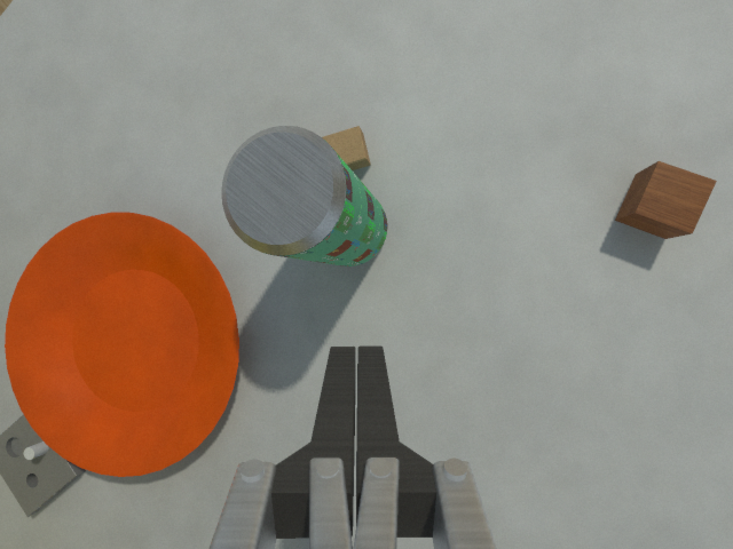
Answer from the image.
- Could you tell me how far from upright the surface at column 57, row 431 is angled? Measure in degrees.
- 62°
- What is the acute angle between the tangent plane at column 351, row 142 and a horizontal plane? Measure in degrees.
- 0°
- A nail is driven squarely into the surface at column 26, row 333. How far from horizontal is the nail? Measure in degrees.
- 62°
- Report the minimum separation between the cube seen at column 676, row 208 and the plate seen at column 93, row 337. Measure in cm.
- 24.9cm
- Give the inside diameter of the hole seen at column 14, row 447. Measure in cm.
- 1.5cm
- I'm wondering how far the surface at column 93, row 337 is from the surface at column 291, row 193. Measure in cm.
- 25.3cm
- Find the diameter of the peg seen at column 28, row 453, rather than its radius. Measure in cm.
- 0.9cm
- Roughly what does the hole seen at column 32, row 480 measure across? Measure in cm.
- 1.1cm
